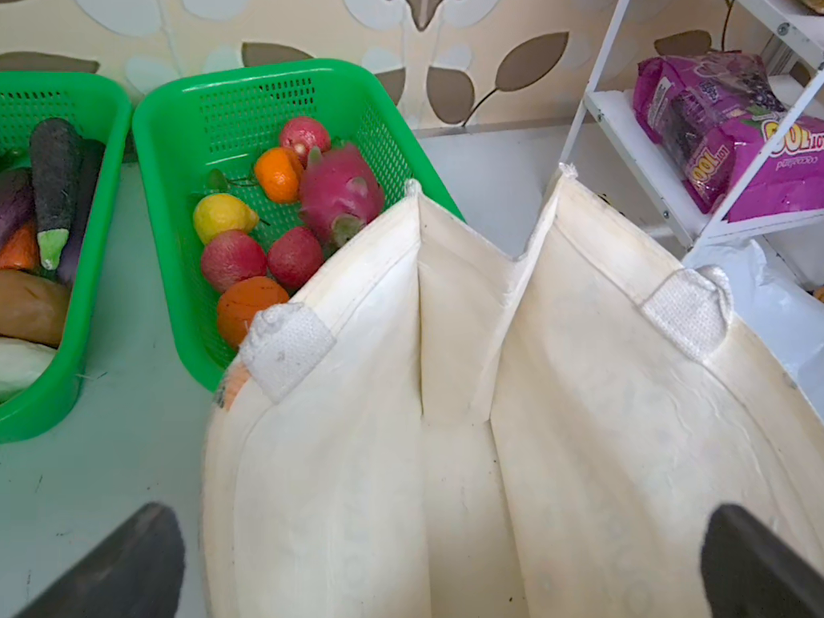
- fingertip-to-tote at pixel column 485, row 433 lateral offset (inches; use signs: + is right): 1.6
- depth to the tote at pixel column 485, row 433 (inches): 19.4
